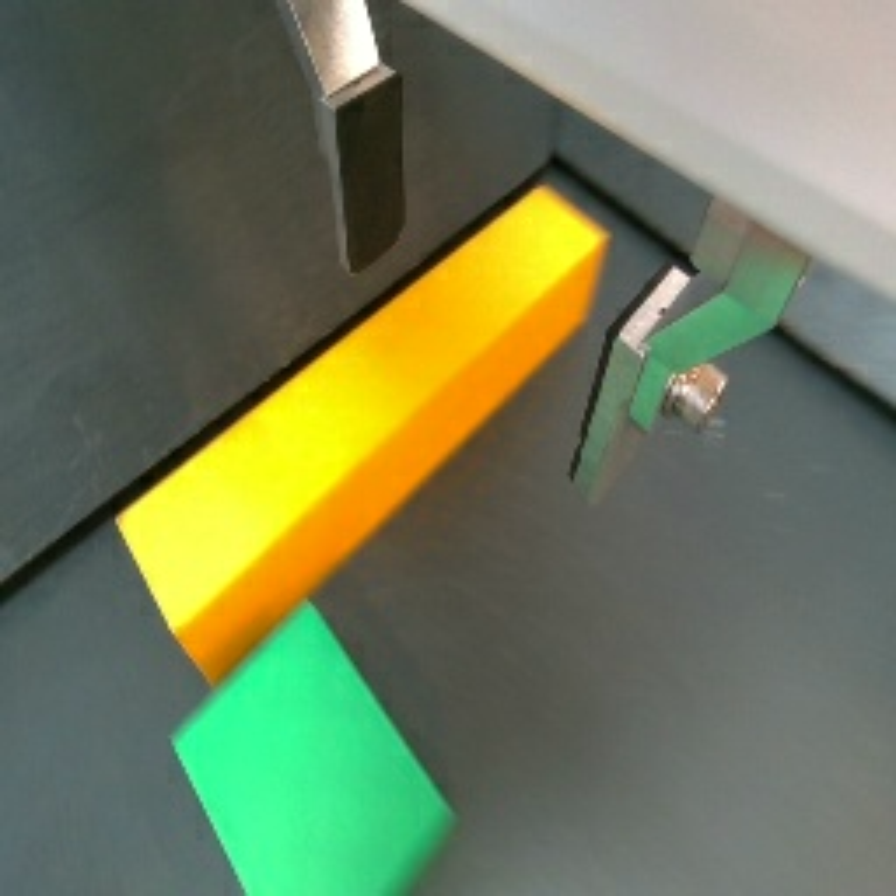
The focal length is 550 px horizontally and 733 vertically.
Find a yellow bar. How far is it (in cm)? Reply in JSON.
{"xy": [260, 519], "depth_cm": 16.7}
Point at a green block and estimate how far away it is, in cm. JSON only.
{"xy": [302, 778], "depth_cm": 14.0}
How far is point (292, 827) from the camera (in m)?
0.14
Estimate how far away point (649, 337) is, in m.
0.11
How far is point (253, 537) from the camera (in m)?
0.16
